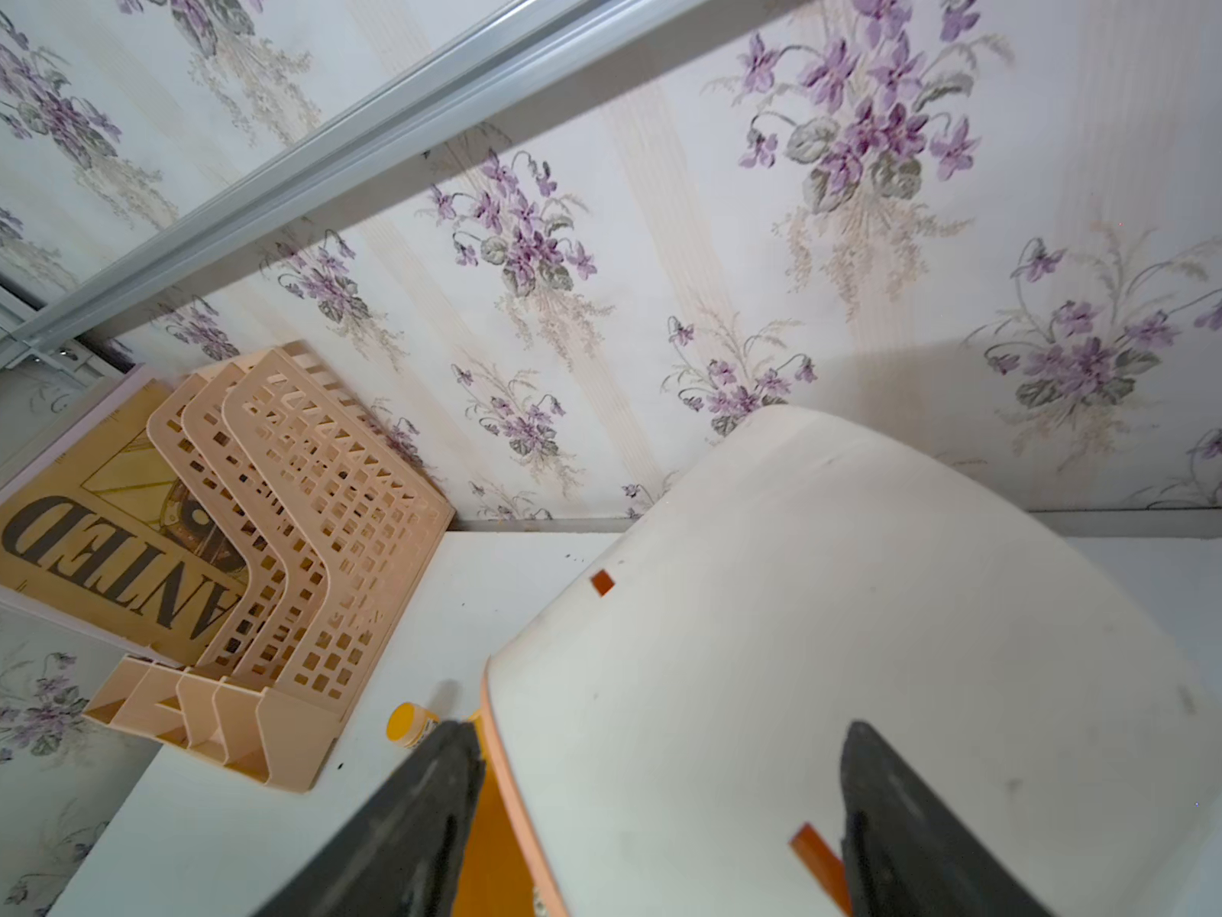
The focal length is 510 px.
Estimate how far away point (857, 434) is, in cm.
19.0
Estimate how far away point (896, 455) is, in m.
0.178
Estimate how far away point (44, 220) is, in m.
0.489
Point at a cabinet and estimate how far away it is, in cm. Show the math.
Position in the image: (857, 594)
Endpoints: (488, 661), (1187, 661)
Span in pixels = 1187 - 488 = 699 px
Real span ~ 22.1 cm
Depth = focal length * real span / span in pixels = 510 * 22.1 / 699 = 16.1 cm
